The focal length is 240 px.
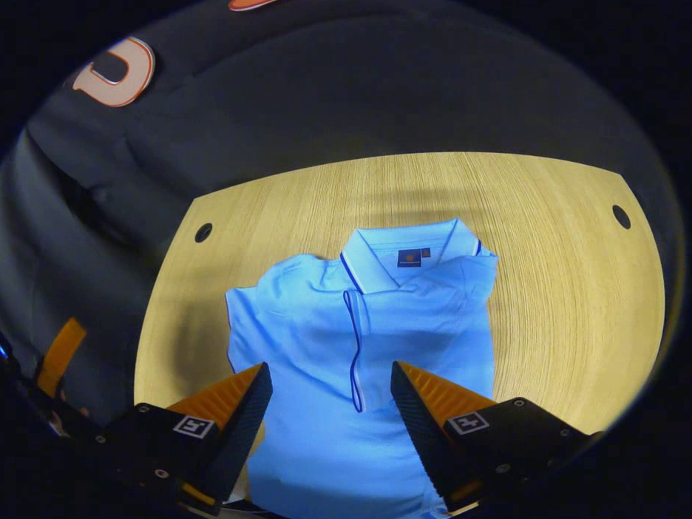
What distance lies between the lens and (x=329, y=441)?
0.193 meters

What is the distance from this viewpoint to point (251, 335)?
0.963 feet

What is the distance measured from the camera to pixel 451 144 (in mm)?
346

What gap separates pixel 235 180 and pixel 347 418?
528mm

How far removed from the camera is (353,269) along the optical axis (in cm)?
29.4

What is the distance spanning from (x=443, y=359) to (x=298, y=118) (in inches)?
16.34

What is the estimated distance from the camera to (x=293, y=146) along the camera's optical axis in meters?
0.376

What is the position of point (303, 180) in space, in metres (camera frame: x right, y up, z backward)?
(-0.081, 0.178, -0.438)

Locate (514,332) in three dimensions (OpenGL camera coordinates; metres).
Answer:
(0.186, -0.086, -0.200)

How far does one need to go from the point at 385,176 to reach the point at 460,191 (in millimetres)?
129

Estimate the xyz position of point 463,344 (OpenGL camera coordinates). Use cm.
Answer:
(12.3, -9.7, -21.0)

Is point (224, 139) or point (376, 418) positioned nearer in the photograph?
point (376, 418)

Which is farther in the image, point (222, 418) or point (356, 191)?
point (356, 191)

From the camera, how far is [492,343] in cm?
20.3

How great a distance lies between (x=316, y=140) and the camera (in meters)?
0.363

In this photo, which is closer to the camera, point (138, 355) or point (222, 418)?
point (222, 418)

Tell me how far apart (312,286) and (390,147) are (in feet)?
1.005

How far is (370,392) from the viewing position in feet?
0.672

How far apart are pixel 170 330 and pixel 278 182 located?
414 mm

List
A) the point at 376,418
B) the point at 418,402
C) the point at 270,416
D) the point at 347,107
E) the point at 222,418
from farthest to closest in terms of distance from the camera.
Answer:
the point at 347,107, the point at 270,416, the point at 376,418, the point at 418,402, the point at 222,418

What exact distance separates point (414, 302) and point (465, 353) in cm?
8.5

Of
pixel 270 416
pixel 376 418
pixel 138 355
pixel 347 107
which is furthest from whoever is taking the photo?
pixel 138 355

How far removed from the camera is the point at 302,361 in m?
0.261
